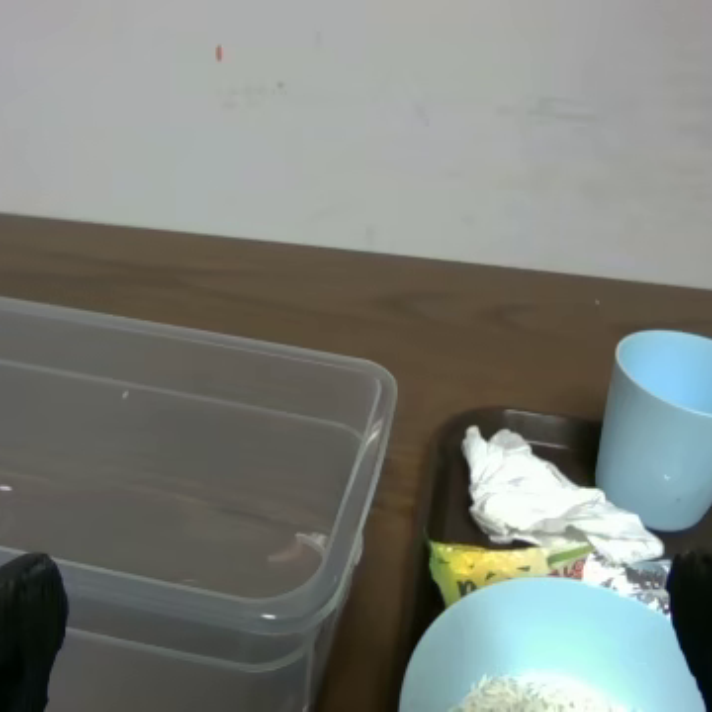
**Question:** Would the blue cup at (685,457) survive a crop that discards everything to the left of the gripper?
a: no b: yes
**Answer:** b

**Question:** With x growing to the right, is centre_x minus the blue cup's x greater than zero?
a: no b: yes
**Answer:** a

